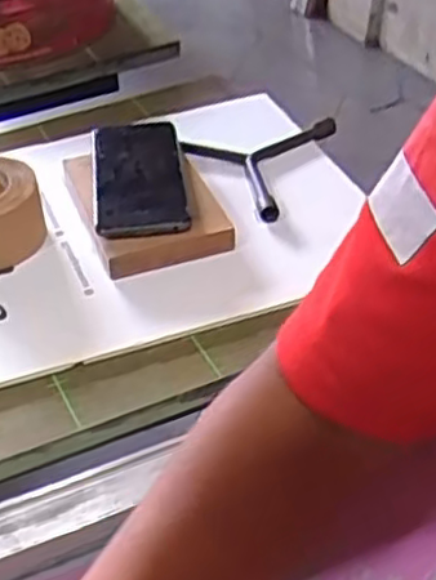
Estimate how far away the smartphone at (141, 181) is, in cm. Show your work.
Opposite edges: (140, 123), (140, 238)
Real size across the view ≈ 9.4 cm
Size in the image = 238 - 123 = 115 px
Focal length ≈ 830 px
Distance = focal length × real size / size in the image = 830 × 9.4 / 115 = 67.8 cm
